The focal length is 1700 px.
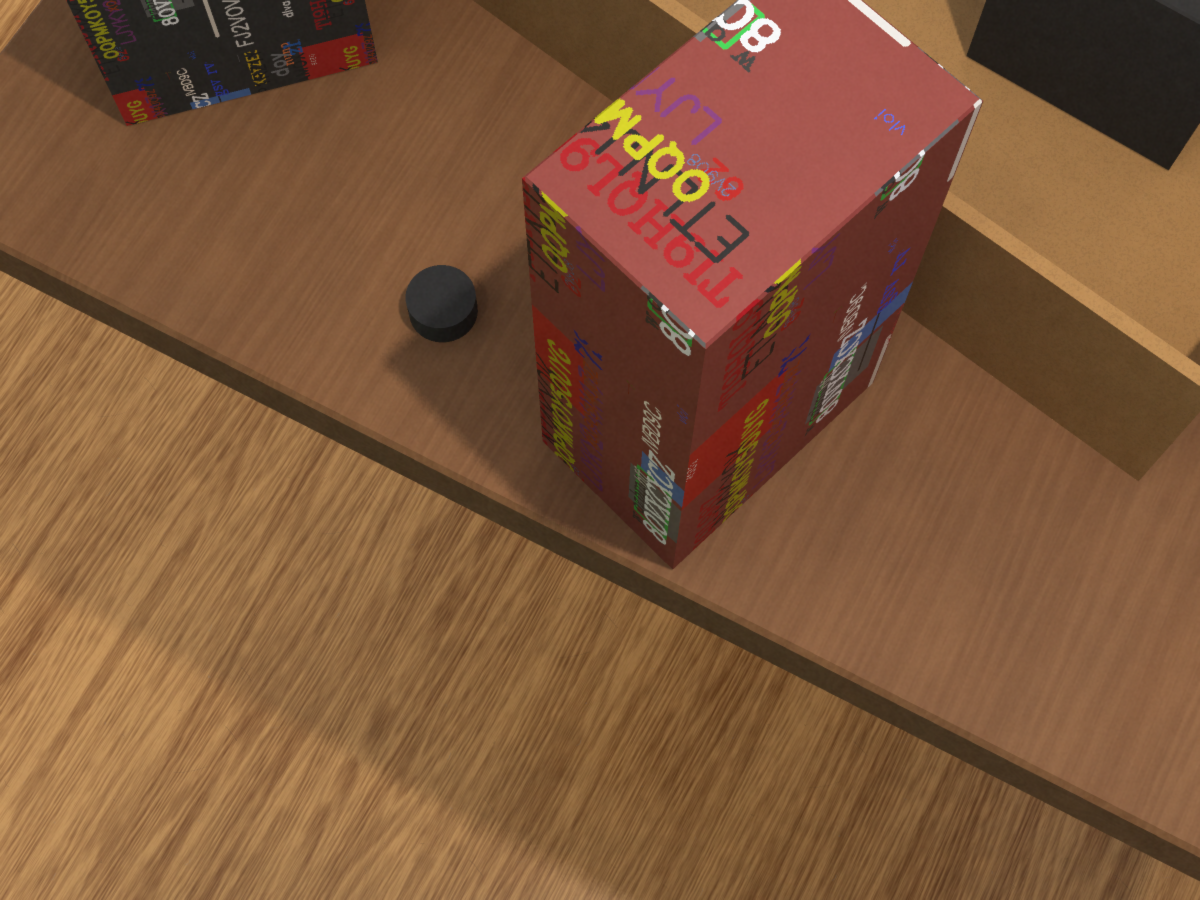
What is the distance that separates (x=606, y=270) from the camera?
411 millimetres

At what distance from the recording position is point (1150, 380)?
0.521 metres

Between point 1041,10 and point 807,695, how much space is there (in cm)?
81.3

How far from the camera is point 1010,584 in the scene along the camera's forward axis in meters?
0.561

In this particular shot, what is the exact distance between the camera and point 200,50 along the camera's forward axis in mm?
594

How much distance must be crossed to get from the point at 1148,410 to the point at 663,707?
32.29 inches

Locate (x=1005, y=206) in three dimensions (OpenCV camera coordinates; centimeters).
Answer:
(14.5, -8.7, 60.8)

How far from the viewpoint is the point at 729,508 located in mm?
558

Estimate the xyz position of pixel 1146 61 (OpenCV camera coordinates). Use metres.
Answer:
(0.185, -0.131, 0.573)

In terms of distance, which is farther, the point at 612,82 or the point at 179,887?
the point at 179,887

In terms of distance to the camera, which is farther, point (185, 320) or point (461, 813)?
point (461, 813)

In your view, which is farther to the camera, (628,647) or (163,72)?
(628,647)

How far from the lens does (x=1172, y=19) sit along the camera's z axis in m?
0.550

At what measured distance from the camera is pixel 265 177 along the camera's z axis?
61.5cm

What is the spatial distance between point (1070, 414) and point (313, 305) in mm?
263

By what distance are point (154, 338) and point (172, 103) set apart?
0.284 ft

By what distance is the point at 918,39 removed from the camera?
2.077 feet
